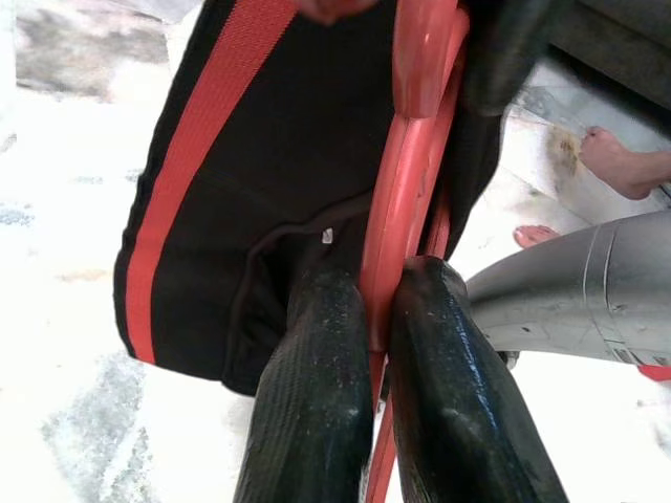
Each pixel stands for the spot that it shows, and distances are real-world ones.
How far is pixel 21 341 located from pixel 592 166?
1363 millimetres

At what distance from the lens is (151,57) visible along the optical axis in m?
1.020

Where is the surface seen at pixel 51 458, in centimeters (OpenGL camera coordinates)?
(-43.3, -30.9, -63.9)

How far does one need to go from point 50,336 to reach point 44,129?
0.449m

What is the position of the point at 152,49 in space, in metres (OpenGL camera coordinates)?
(-0.456, 0.489, -1.031)

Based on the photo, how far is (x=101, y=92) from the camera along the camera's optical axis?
94.6 cm

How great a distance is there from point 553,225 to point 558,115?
405mm

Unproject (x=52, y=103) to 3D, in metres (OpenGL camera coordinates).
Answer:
(-0.616, 0.318, -0.910)

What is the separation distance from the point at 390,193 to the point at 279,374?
37mm

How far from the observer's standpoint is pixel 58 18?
39.81 inches

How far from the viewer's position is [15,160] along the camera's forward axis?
0.838 meters

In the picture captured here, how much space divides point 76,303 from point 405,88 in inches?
32.72

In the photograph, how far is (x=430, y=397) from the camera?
0.059 meters

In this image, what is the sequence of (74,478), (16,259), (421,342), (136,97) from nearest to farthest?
(421,342) → (74,478) → (16,259) → (136,97)

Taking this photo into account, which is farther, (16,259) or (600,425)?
(600,425)

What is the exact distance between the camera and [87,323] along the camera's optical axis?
733 millimetres

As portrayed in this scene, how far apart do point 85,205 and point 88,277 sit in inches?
5.99

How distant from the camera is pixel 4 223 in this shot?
0.781m

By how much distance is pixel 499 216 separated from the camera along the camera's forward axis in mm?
1041

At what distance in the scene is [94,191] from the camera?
0.843m

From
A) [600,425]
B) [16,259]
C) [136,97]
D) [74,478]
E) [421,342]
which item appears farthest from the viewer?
[136,97]

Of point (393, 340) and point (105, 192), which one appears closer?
point (393, 340)
